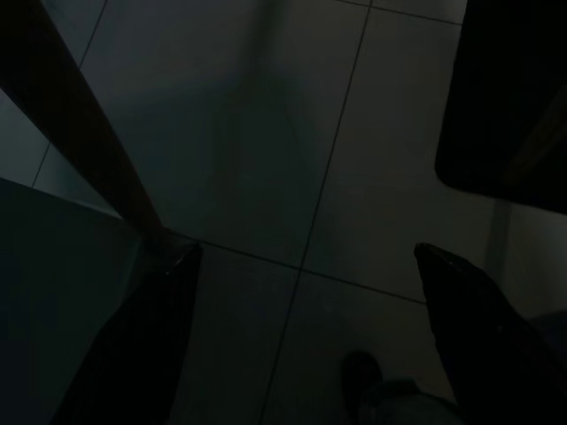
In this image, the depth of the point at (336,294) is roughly 27.2 inches.
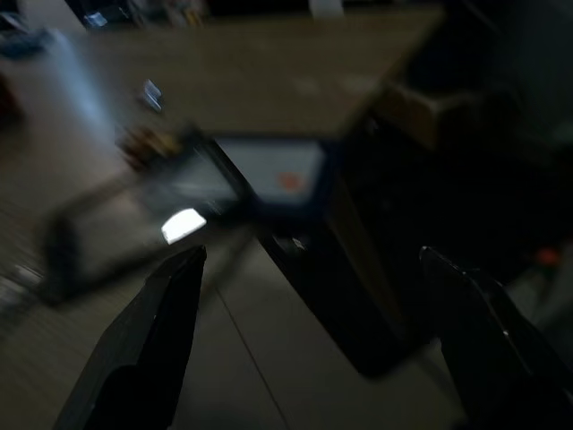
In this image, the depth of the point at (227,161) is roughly 8.6 inches.
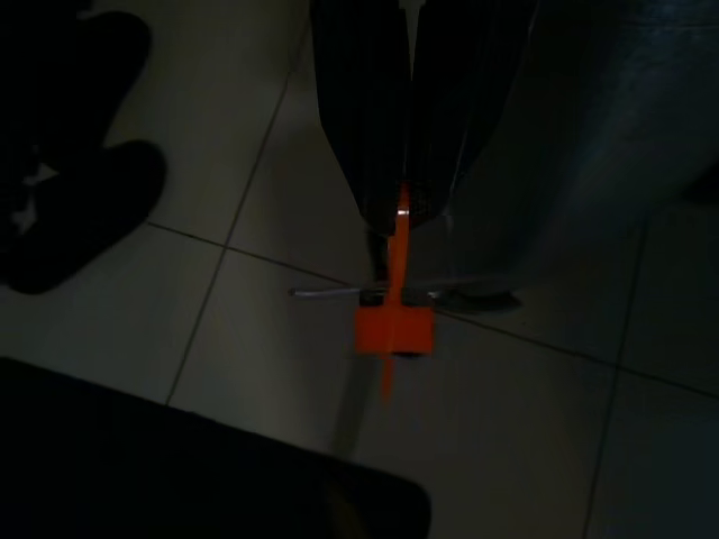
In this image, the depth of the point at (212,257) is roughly 26.7 inches.
